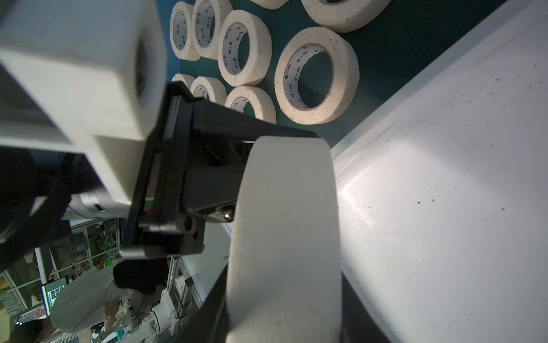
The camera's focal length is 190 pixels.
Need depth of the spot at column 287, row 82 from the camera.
0.286 meters

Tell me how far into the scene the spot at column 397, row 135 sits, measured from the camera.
0.225 meters

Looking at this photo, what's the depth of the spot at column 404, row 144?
0.222 meters

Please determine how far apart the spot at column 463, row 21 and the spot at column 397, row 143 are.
0.115 meters

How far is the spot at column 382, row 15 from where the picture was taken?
0.221 meters

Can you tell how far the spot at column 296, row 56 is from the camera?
0.269 meters

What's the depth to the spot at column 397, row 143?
0.226 meters

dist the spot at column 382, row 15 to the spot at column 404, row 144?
0.140 meters

